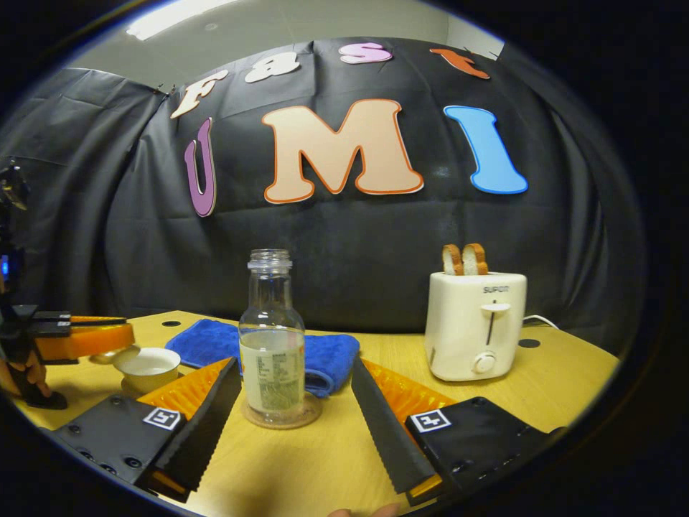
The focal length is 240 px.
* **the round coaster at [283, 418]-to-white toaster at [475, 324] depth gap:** 6.2 cm
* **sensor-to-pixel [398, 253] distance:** 49.5 cm
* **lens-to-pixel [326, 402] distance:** 25.6 cm
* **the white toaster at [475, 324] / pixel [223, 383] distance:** 29.5 cm
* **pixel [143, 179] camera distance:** 59.4 cm
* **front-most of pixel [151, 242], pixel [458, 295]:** pixel [458, 295]
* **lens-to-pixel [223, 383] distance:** 9.7 cm
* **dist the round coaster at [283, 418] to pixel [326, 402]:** 7.4 cm
